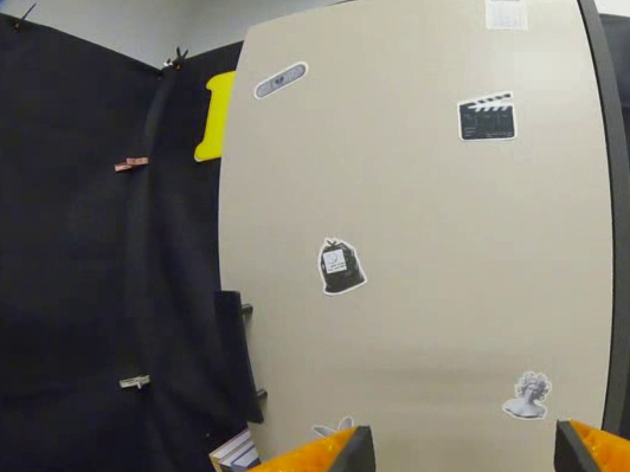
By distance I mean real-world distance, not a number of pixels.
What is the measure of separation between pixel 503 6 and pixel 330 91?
0.628 ft

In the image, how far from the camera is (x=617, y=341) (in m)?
0.227

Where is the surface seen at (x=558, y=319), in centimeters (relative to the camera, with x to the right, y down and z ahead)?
(18.6, 7.6, 25.2)

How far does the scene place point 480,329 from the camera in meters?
0.281

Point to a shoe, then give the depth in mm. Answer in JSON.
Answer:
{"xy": [237, 452], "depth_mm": 577}

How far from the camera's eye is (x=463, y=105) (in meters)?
0.294

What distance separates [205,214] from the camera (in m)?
1.007

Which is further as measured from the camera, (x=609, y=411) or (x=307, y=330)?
(x=307, y=330)

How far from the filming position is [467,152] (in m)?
0.291

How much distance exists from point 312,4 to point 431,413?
49.62 inches

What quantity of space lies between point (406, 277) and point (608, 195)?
0.183 metres

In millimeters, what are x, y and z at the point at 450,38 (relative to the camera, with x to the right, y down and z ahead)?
(104, -213, 302)

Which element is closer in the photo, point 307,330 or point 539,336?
point 539,336

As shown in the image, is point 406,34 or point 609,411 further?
point 406,34

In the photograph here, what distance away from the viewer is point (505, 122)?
10.92 inches

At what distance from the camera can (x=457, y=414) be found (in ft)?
0.941

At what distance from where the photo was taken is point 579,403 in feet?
0.778

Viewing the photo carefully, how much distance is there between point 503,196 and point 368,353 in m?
0.192
